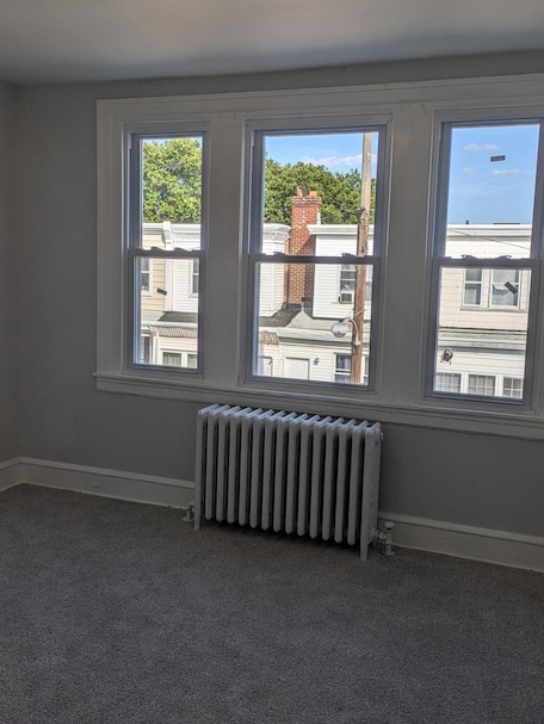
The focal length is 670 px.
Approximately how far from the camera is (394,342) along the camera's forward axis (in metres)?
3.73

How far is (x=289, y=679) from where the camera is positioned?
251cm

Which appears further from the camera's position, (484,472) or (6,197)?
(6,197)

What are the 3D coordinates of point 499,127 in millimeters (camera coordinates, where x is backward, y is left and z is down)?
(-3499, -1184, -1227)

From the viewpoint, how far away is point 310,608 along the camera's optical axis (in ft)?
10.0

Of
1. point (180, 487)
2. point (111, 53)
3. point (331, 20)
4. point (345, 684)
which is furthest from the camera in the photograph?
point (180, 487)

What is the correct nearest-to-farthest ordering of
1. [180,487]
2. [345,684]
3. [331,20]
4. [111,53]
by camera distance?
[345,684] < [331,20] < [111,53] < [180,487]

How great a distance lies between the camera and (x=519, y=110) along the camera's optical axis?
11.1 ft

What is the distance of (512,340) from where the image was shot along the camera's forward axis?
3.57m

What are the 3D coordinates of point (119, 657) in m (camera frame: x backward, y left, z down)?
(-2.59, 0.59, 1.15)

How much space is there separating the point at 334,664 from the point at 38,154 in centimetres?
353

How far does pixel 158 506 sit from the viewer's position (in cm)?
425

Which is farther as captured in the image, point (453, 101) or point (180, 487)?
point (180, 487)

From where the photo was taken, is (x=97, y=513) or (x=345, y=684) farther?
(x=97, y=513)

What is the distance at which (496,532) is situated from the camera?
362 cm

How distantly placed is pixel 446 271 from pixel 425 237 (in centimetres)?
22

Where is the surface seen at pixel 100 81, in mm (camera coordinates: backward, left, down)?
(-4117, 1071, -1753)

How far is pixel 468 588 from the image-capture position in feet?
10.8

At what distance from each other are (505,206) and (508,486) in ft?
4.83

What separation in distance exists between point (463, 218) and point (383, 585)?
1.94 metres

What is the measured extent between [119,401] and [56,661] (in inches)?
79.1

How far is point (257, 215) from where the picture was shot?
3988 millimetres

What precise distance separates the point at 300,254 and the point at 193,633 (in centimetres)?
215
